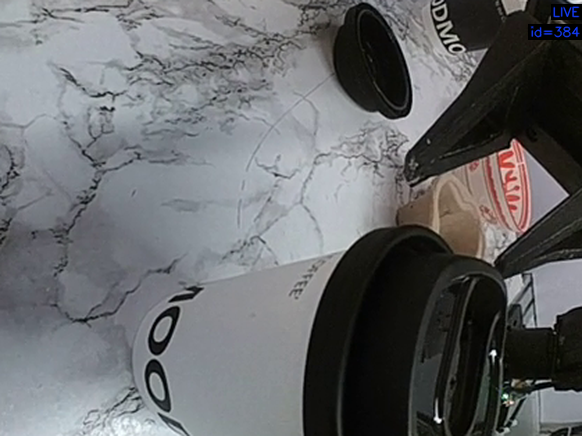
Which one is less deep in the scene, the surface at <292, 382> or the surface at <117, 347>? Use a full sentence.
Between the surface at <292, 382> and the surface at <117, 347>, the one that comes first in depth is the surface at <292, 382>.

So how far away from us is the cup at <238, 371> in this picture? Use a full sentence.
The camera depth at the cup at <238, 371> is 11.7 cm.

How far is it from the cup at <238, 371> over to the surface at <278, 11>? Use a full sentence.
As the crow flies, the cup at <238, 371> to the surface at <278, 11> is 23.3 cm.

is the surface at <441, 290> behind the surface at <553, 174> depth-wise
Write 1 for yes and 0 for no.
0

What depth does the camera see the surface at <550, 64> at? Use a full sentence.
Measured from the camera, the surface at <550, 64> is 16.3 cm away.

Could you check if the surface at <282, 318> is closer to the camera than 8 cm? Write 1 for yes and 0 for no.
0

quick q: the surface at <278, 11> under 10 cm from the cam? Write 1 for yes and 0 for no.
0

